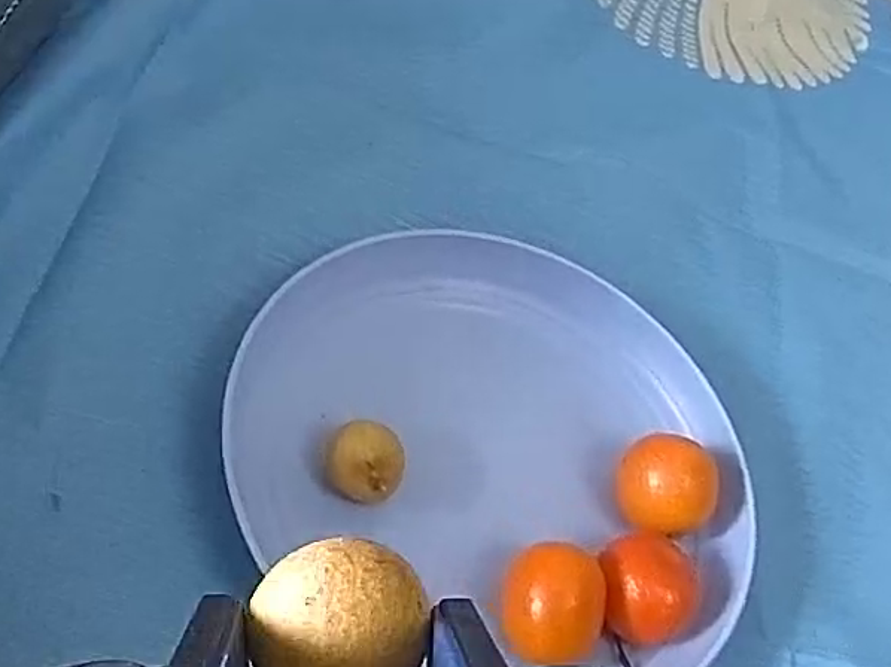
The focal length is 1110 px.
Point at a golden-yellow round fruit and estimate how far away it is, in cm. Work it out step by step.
Pixel: (334, 621)
Opposite edges: (245, 626), (428, 626)
Size in pixels = 428 - 245 = 183 px
Physical size ~ 2.2 cm
Depth = focal length * physical size / size in pixels = 1110 * 2.2 / 183 = 13.3 cm
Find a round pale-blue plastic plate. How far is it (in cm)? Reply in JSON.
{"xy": [462, 316], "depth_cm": 41.1}
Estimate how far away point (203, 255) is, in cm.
41.1
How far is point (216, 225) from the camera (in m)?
0.421
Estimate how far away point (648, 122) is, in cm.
51.4
